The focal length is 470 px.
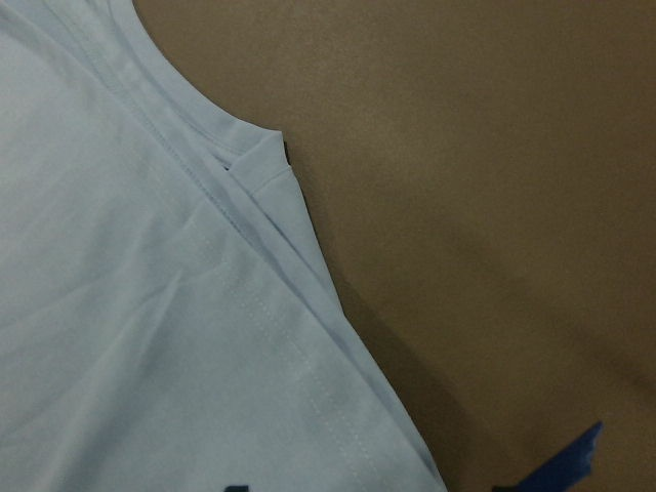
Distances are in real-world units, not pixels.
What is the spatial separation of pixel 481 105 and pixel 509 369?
0.360 ft

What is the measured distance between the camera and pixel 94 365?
0.21 meters

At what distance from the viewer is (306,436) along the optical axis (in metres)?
0.18

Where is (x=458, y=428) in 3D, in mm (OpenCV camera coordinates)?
(47, 67, 172)

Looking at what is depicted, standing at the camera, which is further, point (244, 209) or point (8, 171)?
point (8, 171)

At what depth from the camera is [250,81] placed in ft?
0.78

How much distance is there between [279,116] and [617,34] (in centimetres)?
14.9

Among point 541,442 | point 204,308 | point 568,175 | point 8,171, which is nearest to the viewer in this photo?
point 541,442

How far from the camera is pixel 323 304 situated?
7.73 inches

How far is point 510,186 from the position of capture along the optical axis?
0.625 feet

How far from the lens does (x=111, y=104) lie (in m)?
0.26

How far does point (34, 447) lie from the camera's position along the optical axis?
211mm

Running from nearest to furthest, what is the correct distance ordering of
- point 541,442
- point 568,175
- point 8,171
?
point 541,442 < point 568,175 < point 8,171

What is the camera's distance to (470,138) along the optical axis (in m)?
0.20

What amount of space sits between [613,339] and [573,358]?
0.01 meters

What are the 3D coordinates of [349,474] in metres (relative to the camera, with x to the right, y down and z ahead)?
(0.007, 0.086, 0.177)

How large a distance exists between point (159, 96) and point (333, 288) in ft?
0.46

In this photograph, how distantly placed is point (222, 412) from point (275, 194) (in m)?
0.10

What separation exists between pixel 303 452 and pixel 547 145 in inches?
6.12

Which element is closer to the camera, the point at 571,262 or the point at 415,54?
the point at 571,262

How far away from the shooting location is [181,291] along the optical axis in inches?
8.43

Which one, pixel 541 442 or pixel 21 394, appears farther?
pixel 21 394

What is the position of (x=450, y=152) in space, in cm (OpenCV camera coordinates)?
(5.1, -3.9, 20.1)
